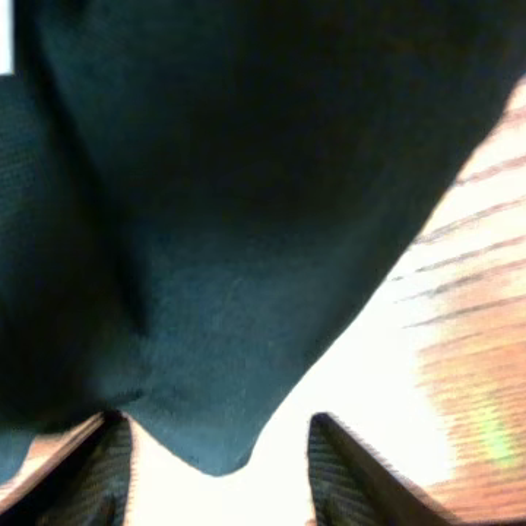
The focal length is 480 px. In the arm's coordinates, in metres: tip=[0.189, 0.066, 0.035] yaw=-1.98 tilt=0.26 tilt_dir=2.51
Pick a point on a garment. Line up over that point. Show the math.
Garment: at (84, 235)
Spot straight below the gripper: (225, 325)
Error right in the picture ≈ -0.032 m
Error up in the picture ≈ 0.024 m
Picture right, in the arm's axes = (cos(yaw), sin(yaw)) = (cos(-1.98), sin(-1.98)) = (-0.398, -0.917)
Picture up, in the arm's axes = (-sin(yaw), cos(yaw)) = (0.917, -0.398)
Move = error right × picture right + error up × picture up = -0.032 × (-0.398, -0.917) + 0.024 × (0.917, -0.398) = (0.035, 0.020) m
New position = tip + move = (0.189, 0.066) + (0.035, 0.020) = (0.224, 0.086) m
Distance to move = √(0.035² + 0.020²) = 0.040 m
Lined up already (within 0.02 m)? 0.040 ≥ 0.02, so no
